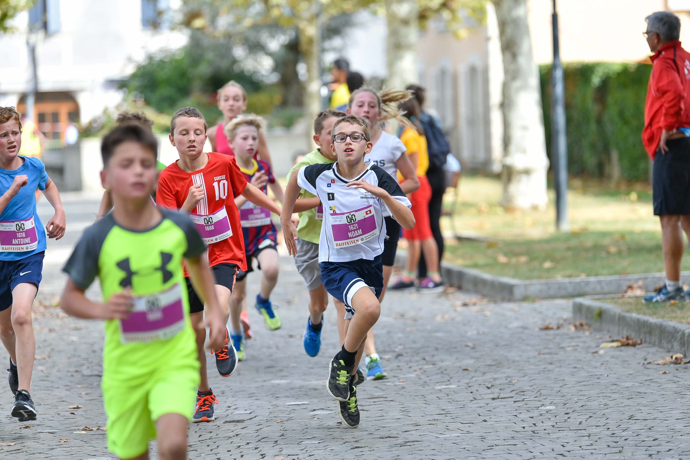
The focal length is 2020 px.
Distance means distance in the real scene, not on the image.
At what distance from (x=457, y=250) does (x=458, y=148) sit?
156 feet

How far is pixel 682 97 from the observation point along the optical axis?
15945 millimetres

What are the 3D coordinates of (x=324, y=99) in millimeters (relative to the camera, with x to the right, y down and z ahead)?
(-439, -2861, 44312)

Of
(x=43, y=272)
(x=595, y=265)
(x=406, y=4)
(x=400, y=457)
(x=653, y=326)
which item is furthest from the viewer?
(x=406, y=4)

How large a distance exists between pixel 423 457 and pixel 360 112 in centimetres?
457

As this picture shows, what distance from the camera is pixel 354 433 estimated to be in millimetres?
10852

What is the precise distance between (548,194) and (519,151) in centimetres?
667

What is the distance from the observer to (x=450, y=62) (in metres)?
76.2

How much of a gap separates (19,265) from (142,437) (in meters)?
4.56

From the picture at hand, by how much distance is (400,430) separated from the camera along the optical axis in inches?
429

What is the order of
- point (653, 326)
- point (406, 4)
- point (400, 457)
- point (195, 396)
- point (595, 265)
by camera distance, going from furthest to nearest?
1. point (406, 4)
2. point (595, 265)
3. point (653, 326)
4. point (400, 457)
5. point (195, 396)

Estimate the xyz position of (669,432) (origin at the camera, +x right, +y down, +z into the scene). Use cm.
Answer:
(162, 101, 1008)

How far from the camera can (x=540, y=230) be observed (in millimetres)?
30062

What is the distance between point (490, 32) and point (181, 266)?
48011mm

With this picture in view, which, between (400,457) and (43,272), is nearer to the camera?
(400,457)

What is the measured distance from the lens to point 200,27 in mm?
66562

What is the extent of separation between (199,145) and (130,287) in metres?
4.11

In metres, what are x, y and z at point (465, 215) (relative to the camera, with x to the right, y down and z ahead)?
(2.12, -0.26, 35.50)

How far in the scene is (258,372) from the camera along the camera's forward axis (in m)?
14.6

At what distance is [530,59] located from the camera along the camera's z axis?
3587 cm

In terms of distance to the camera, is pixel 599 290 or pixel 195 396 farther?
pixel 599 290

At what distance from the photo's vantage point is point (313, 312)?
14094mm

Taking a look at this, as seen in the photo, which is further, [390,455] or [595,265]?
[595,265]
